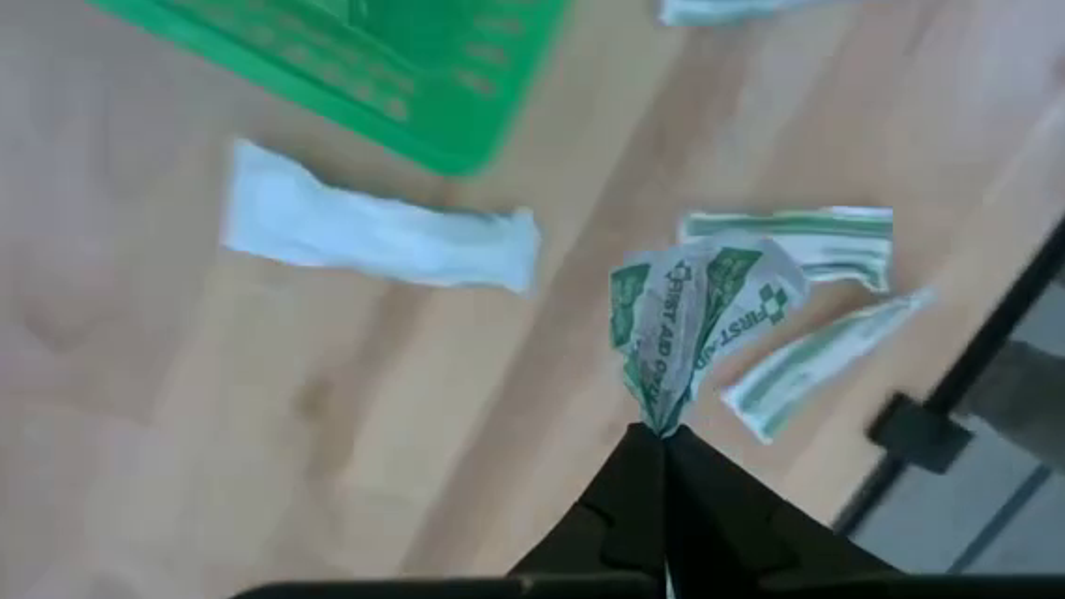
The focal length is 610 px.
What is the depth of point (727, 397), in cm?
23.5
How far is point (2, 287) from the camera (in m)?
0.158
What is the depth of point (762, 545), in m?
0.063
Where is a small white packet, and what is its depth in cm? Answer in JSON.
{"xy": [307, 223], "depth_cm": 16.8}
